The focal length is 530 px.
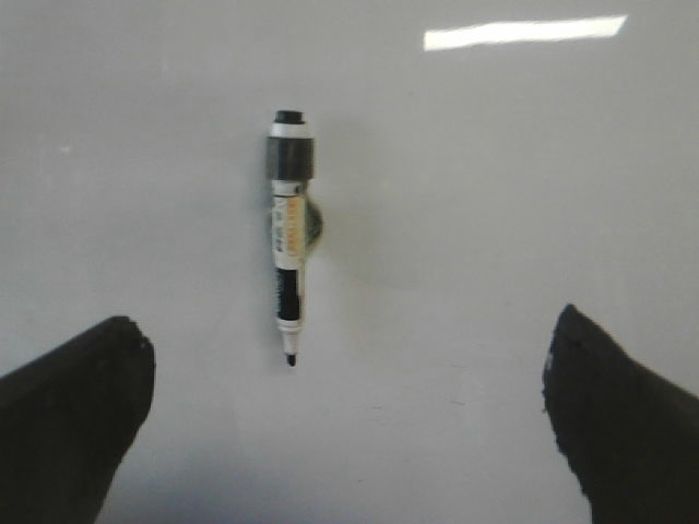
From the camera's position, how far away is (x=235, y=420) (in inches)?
13.45

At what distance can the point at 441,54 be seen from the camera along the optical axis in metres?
0.27

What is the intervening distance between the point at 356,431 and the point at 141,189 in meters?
0.20

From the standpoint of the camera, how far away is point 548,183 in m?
0.29

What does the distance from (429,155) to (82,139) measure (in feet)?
0.62

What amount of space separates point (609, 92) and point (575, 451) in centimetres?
23.2

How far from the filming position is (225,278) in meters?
0.31

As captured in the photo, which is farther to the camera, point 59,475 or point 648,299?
point 648,299

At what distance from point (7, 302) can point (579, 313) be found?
33.8 cm

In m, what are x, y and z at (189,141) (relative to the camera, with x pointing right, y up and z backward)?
(-0.088, 0.053, -0.293)

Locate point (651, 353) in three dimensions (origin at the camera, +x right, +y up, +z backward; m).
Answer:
(0.174, -0.067, -0.312)

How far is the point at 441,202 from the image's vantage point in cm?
29.5

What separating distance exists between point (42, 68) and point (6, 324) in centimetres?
15.7

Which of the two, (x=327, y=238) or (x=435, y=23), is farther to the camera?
(x=327, y=238)

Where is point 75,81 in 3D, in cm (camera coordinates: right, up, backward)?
(-14.6, 8.3, -28.7)

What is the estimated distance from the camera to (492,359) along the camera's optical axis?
320 mm

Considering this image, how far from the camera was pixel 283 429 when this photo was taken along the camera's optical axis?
1.120ft

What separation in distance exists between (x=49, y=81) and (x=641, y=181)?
1.043 feet

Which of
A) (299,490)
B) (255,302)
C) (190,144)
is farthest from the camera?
(299,490)

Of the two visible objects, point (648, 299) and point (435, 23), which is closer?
point (435, 23)

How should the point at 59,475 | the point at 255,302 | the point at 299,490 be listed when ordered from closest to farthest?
1. the point at 59,475
2. the point at 255,302
3. the point at 299,490

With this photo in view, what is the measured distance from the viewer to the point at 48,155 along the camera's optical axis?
299 millimetres

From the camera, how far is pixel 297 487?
0.35 meters
